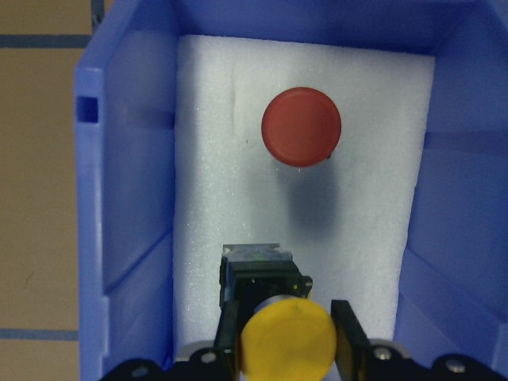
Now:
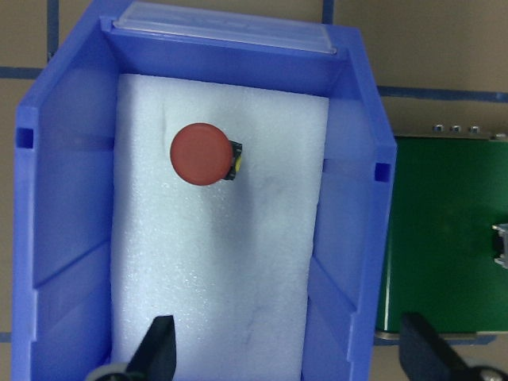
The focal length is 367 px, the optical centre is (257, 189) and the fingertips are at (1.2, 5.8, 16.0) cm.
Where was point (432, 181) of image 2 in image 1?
out of view
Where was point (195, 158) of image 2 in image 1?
[295, 133]
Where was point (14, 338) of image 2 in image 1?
[83, 352]
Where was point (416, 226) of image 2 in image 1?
out of view
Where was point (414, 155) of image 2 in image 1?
out of view
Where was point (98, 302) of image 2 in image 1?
[162, 301]
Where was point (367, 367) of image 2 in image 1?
out of view
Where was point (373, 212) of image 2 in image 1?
out of view
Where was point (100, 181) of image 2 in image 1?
[162, 164]
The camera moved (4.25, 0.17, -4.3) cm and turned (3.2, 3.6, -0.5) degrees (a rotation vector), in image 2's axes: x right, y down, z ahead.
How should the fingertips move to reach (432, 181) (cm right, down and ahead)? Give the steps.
Match in image 1: out of view, so can't triangulate
Estimated depth ≈ 27.2 cm
Right of the camera = (x − centre x) × depth / focal length = (432 − 257) × 27.2 / 367 = 13.0 cm
Down from the camera = (y − centre y) × depth / focal length = (181 − 189) × 27.2 / 367 = -0.6 cm
From the fingertips = (right, down, depth) − fingertips = (13.0, -0.6, 27.2) − (1.2, 5.8, 16.0) = (11.8, -6.4, 11.2) cm
If I closed now, would that point be between the fingertips? no
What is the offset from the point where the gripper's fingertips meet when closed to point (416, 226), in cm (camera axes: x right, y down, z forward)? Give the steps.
Match in image 1: out of view, so can't triangulate
Estimated depth ≈ 27.4 cm
Right of the camera = (x − centre x) × depth / focal length = (416 − 257) × 27.4 / 367 = 11.9 cm
Down from the camera = (y − centre y) × depth / focal length = (226 − 189) × 27.4 / 367 = 2.8 cm
From the fingertips = (right, down, depth) − fingertips = (11.9, 2.8, 27.4) − (1.2, 5.8, 16.0) = (10.7, -3.0, 11.4) cm
If I closed now, would that point be between the fingertips? no
